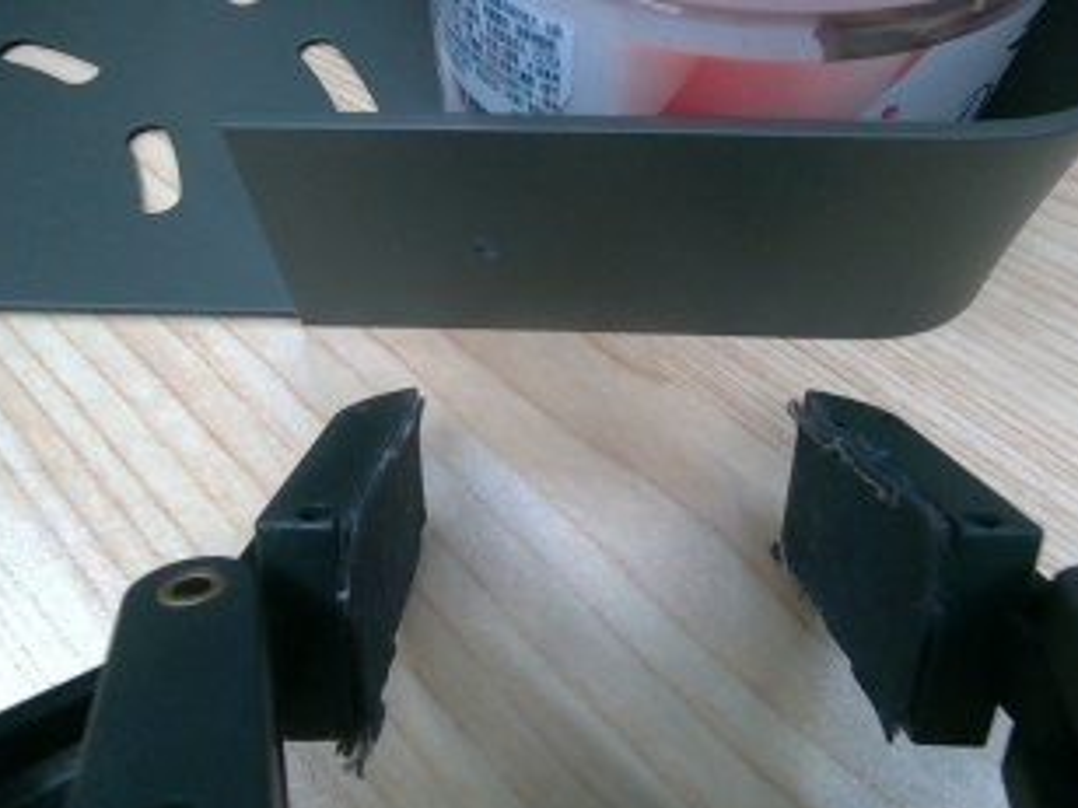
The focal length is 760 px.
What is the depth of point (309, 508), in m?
0.068
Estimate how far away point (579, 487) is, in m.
0.113
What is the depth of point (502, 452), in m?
0.116
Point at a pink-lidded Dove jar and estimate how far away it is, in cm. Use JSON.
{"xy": [750, 61], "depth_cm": 8.7}
